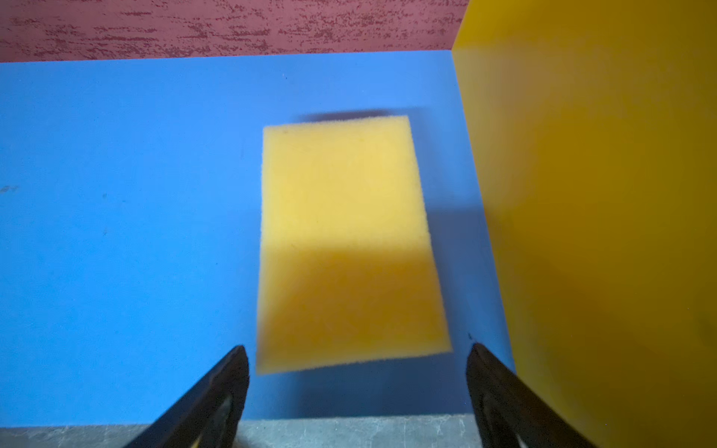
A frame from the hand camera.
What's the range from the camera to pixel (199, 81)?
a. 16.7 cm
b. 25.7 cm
a. 16.7 cm
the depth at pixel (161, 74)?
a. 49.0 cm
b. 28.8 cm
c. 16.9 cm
c. 16.9 cm
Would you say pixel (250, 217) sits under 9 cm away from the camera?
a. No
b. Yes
a. No
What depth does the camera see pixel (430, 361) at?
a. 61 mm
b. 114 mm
b. 114 mm
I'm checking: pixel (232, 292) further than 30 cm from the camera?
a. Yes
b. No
b. No
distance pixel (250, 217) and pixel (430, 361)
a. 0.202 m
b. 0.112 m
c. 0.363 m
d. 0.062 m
b. 0.112 m
